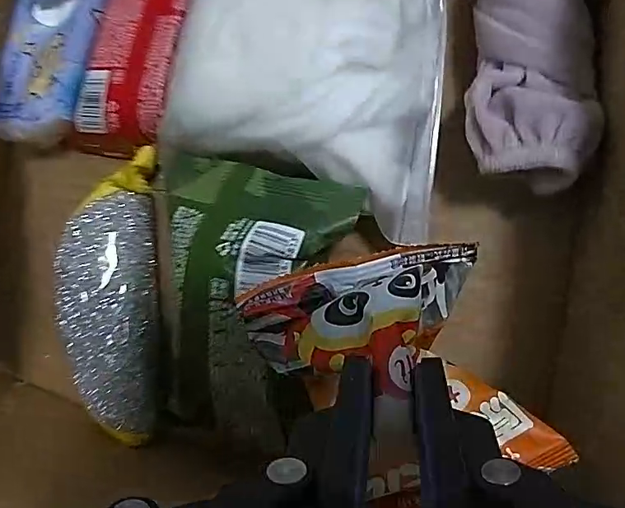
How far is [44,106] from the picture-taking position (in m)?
0.223

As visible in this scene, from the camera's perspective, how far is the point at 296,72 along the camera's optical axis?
164 millimetres

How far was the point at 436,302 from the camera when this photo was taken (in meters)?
0.140

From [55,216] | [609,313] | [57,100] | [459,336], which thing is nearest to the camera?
[609,313]

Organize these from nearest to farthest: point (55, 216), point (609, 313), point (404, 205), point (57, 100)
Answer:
point (609, 313), point (404, 205), point (57, 100), point (55, 216)

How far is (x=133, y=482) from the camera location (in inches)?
7.01

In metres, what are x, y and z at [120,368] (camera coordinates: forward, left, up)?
(0.208, 0.085, -0.049)

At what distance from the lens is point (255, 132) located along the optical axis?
172 mm

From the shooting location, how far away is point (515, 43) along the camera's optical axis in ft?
0.517

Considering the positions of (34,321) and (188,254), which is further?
(34,321)

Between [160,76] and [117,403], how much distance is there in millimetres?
143

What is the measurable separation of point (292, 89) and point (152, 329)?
121mm

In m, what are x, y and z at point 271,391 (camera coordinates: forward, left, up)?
(0.173, 0.015, -0.048)

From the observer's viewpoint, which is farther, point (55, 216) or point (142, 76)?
point (55, 216)

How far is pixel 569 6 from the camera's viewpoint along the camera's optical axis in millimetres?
149

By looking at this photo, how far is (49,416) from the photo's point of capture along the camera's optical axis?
0.729 feet

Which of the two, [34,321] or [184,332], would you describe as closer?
[184,332]

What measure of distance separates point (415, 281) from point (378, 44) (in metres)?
0.083

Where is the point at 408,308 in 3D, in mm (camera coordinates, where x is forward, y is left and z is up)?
(136, -26, -15)

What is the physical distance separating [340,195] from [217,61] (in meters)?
0.066

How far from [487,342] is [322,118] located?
10.9cm

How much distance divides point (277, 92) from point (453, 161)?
0.078 metres

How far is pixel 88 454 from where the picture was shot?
192 millimetres
